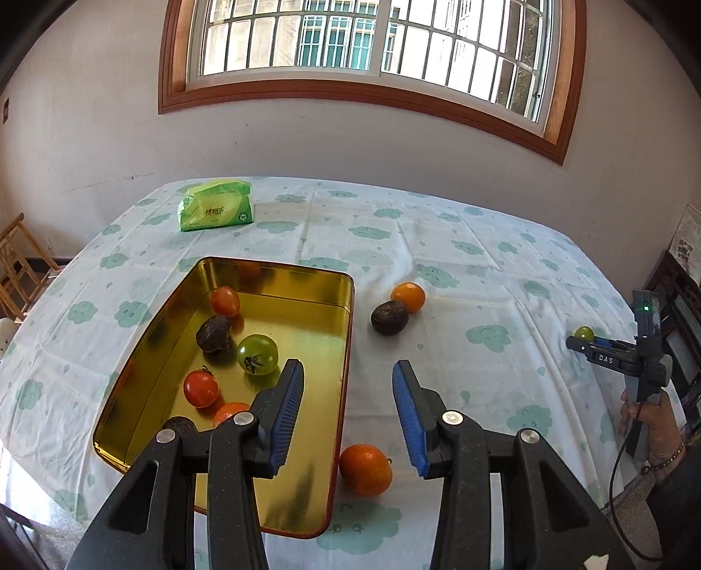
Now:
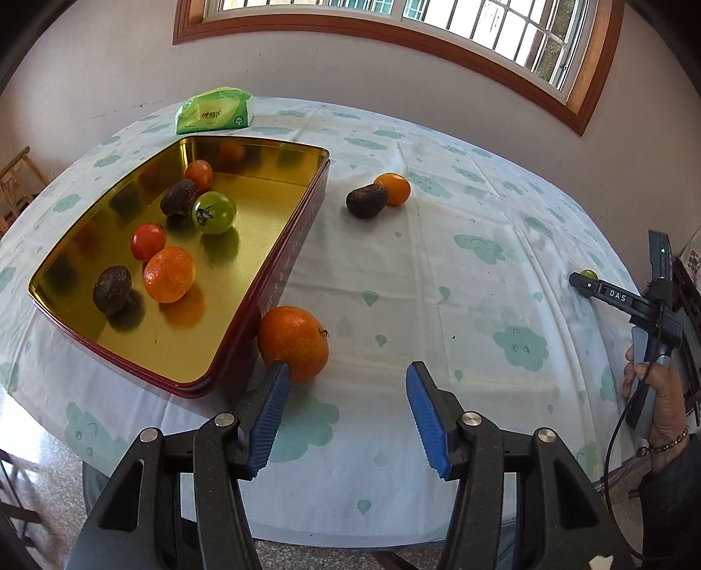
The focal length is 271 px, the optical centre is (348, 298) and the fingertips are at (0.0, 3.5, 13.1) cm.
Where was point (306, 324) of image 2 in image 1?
[375, 456]
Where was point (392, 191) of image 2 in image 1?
[410, 305]
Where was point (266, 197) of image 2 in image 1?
[294, 319]
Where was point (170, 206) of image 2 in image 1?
[210, 345]
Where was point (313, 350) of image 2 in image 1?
[382, 475]
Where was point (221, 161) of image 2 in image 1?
[239, 277]
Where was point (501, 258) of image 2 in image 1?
[508, 342]
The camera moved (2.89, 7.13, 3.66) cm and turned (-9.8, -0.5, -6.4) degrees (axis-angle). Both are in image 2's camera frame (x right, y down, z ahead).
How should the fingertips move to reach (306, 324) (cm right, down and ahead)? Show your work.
Same point in image 1: (375, 456)
Lens distortion: too large to triangulate
Estimated depth ≈ 13.1 cm
Right of the camera = (x - centre x) * depth / focal length = (306 - 348) * 13.1 / 271 = -2.0 cm
Down from the camera = (y - centre y) * depth / focal length = (324 - 298) * 13.1 / 271 = 1.3 cm
Offset = (right, down, depth) - fingertips = (-2.0, 1.3, 13.1) - (0.0, 3.5, 13.1) = (-2.0, -2.2, 0.0) cm
Is that point where the fingertips would close? no
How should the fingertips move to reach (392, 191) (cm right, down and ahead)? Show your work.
Same point in image 1: (410, 305)
Lens distortion: too large to triangulate
Estimated depth ≈ 26.1 cm
Right of the camera ≈ 4.5 cm
Down from the camera ≈ -10.9 cm
Offset = (right, down, depth) - fingertips = (4.5, -10.9, 26.1) - (0.0, 3.5, 13.1) = (4.5, -14.4, 13.0) cm
Is that point where the fingertips would close? no
